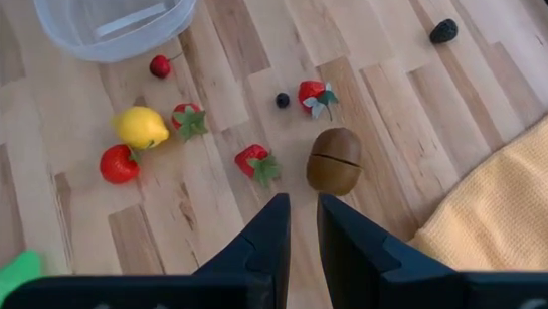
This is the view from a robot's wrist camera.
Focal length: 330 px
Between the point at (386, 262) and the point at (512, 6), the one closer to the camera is the point at (386, 262).
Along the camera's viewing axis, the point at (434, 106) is 353 millimeters out.
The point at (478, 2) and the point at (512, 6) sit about 39 millimeters from each other.
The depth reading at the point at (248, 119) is 356 millimeters.
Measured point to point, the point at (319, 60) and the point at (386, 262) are 333 millimeters apart.
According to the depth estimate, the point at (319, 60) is 368 millimeters from the camera.
